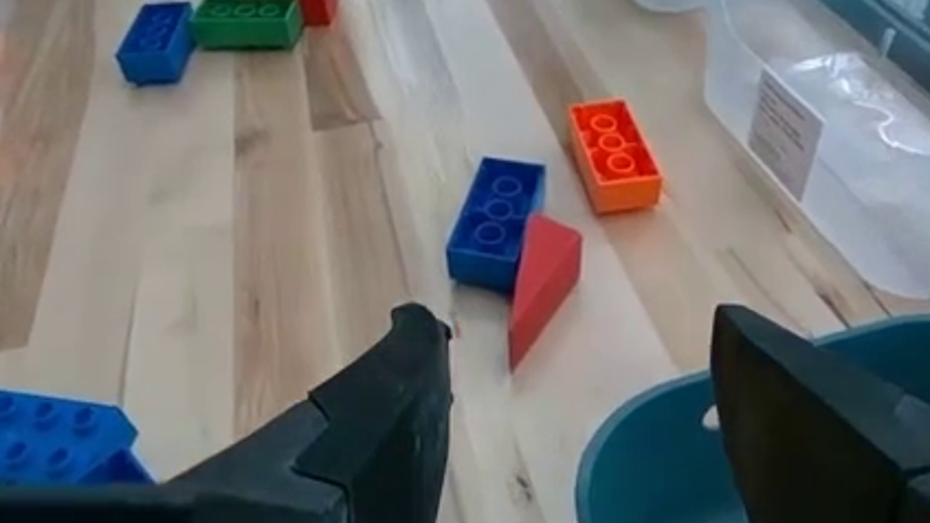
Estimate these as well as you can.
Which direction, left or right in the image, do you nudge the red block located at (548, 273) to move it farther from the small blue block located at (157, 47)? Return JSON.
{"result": "right"}
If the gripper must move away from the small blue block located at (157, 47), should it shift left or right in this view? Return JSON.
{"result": "right"}
